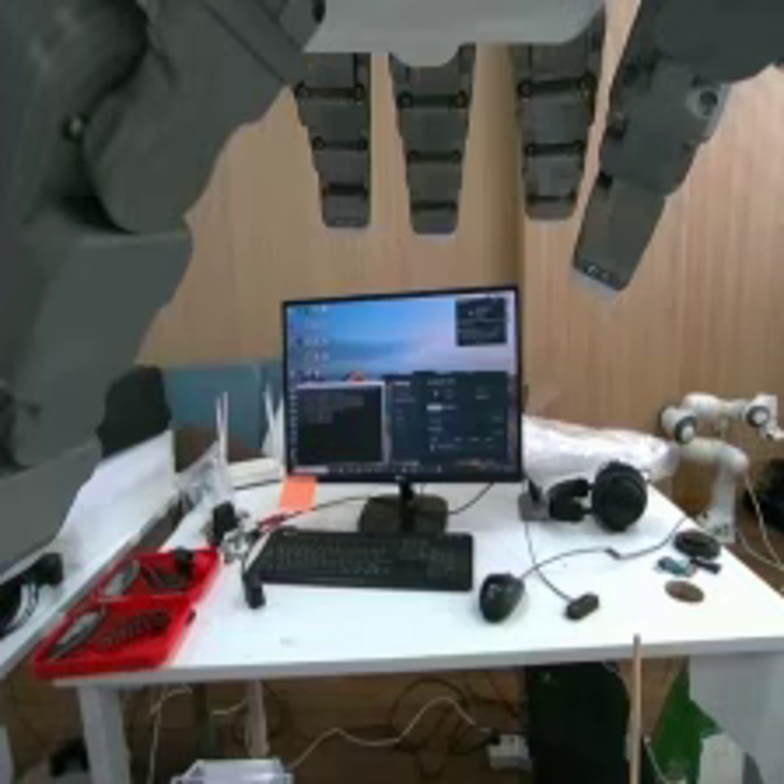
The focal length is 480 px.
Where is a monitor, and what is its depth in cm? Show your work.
Pixel: (411, 390)
Endpoints: (285, 402), (519, 402)
Span in pixels = 519 - 285 = 234 px
True span: about 53.4 cm
Distance from the camera = focal length * true span / span in pixels = 480 * 53.4 / 234 = 109.5 cm
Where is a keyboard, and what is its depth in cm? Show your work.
Pixel: (288, 558)
Endpoints: (261, 556), (471, 565)
Span in pixels = sqrt((471 - 261)^2 + (565 - 556)^2) = 210 px
True span: about 42.6 cm
Distance from the camera = focal length * true span / span in pixels = 480 * 42.6 / 210 = 97.4 cm
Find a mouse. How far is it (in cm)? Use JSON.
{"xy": [498, 596], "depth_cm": 79.4}
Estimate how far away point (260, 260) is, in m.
2.73
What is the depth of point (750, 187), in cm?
258.3
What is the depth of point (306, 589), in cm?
90.4
